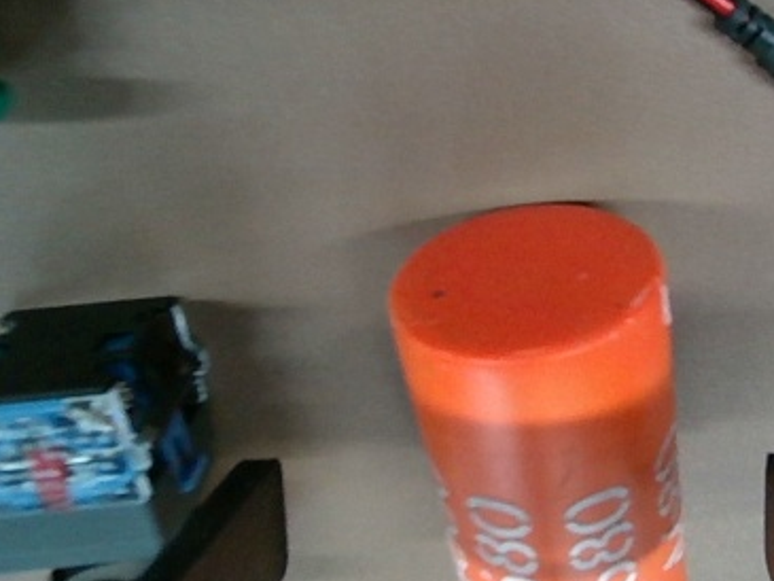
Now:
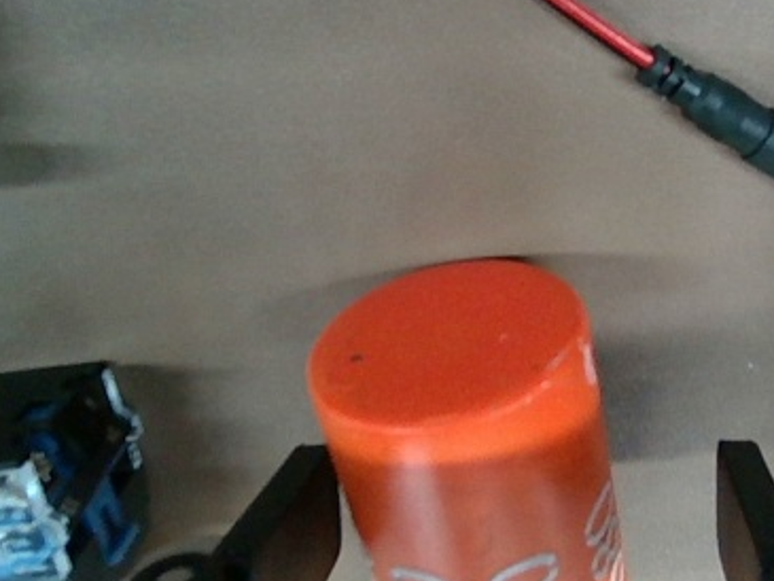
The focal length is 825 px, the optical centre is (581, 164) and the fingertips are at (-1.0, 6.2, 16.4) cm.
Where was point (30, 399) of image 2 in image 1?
[106, 331]
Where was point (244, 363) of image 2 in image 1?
[313, 301]
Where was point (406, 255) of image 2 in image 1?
[479, 198]
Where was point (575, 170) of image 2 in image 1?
[648, 117]
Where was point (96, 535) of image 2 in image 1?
[170, 463]
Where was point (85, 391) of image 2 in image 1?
[160, 323]
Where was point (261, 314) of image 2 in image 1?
[333, 253]
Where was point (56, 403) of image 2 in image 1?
[133, 334]
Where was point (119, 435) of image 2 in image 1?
[188, 369]
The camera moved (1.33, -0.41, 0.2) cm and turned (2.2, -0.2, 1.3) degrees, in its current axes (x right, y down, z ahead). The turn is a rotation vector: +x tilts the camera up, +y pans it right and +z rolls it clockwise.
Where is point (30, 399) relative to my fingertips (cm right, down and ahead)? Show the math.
Same point in image 1: (106, 331)
Lens distortion: small
With the camera's turn undone = (106, 331) rotated by (-2.2, 0.2, -1.3) degrees = (110, 375)
Disparity in x = 110 - 30 = 80 px
Pixels from centre = 110 - 581 = -471 px
Depth = (focal length * move right - pixels from centre * move ahead) / disparity = (825 * 1.33 - (-471) * 0.2) / 80 = (1097.25 - (-94.2)) / 80 = 1191.45 / 80 = 14.9 cm
Right of the camera ≈ -10.1 cm
Down from the camera ≈ 4.3 cm
Offset = (right, down, depth) - fingertips = (-10.1, 4.3, 14.9) - (-1.0, 6.2, 16.4) = (-9.1, -1.9, -1.5) cm
Between the fingers? no
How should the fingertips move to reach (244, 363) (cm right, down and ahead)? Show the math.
Same point in image 1: (313, 301)
Lens distortion: small
With the camera's turn undone = (313, 301) rotated by (-2.2, 0.2, -1.3) degrees = (318, 340)
Disparity in x = 318 - 244 = 74 px
Pixels from centre = 318 - 581 = -263 px
Depth = (focal length * move right - pixels from centre * move ahead) / disparity = (825 * 1.33 - (-263) * 0.2) / 74 = (1097.25 - (-52.6)) / 74 = 1149.85 / 74 = 15.5 cm
Right of the camera = (x - centre x) * depth / focal length = (244 - 581) * 15.5 / 825 = -6.3 cm
Down from the camera = (y - centre y) * depth / focal length = (363 - 164) * 15.5 / 825 = 3.7 cm
Offset = (right, down, depth) - fingertips = (-6.3, 3.7, 15.5) - (-1.0, 6.2, 16.4) = (-5.3, -2.5, -0.9) cm
Between the fingers? no
